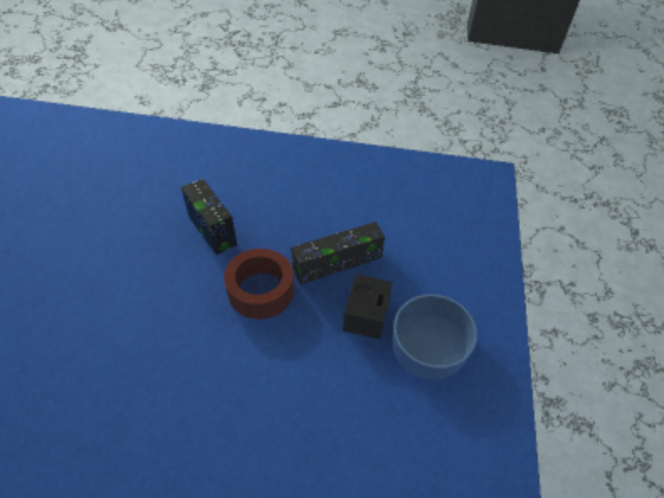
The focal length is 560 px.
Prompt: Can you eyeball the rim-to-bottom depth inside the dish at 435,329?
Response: 1.9 in

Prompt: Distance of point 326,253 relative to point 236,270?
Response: 5.9 in

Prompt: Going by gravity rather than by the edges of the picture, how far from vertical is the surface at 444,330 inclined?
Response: 89°

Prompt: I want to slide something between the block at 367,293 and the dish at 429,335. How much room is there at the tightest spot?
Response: 0.6 in

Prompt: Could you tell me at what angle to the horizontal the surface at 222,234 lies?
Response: 90°

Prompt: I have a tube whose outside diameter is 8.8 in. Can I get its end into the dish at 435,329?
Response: no

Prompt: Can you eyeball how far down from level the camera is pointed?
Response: 52°

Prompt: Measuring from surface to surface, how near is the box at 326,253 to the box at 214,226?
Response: 4.4 in

